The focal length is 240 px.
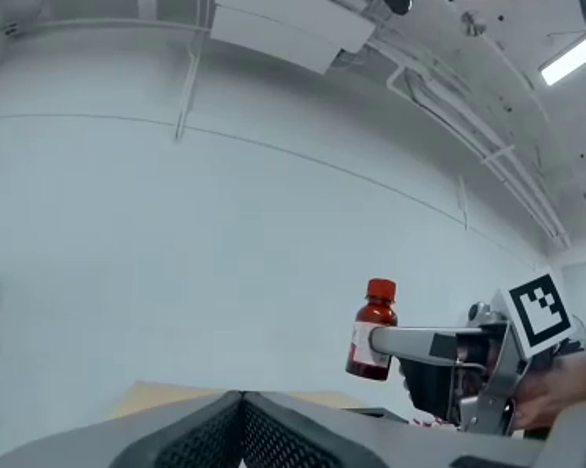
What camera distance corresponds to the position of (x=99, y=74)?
1.145 m

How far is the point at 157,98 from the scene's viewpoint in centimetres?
125.8

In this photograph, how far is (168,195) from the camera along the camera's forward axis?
1.103 meters

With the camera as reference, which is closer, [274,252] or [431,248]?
[274,252]

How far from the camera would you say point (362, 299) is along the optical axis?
55.35 inches

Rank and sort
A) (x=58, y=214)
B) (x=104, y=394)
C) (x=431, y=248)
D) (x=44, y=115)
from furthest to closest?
(x=431, y=248), (x=44, y=115), (x=58, y=214), (x=104, y=394)

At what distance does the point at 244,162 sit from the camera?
134.9 cm

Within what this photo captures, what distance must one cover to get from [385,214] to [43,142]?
2.225m

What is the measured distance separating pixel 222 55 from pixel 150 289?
5.803 ft

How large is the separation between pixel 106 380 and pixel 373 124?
252.6 centimetres

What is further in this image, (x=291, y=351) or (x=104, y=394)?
(x=291, y=351)

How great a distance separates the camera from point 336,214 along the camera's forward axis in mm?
1510

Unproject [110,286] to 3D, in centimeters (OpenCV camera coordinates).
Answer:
(-81.5, 21.7, 85.0)

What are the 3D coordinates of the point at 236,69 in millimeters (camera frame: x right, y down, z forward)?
(-358, -1226, 1593)

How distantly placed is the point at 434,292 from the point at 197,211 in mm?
1769

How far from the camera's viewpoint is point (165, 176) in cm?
112.7

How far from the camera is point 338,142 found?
68.33 inches

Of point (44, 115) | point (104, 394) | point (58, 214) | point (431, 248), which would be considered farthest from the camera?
point (431, 248)

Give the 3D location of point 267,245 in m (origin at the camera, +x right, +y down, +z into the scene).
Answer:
(-0.130, 0.060, 1.245)

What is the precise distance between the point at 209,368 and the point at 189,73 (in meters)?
1.756

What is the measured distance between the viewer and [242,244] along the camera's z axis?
3.897 ft

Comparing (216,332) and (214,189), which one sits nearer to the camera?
(216,332)

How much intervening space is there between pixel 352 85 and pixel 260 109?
1084mm
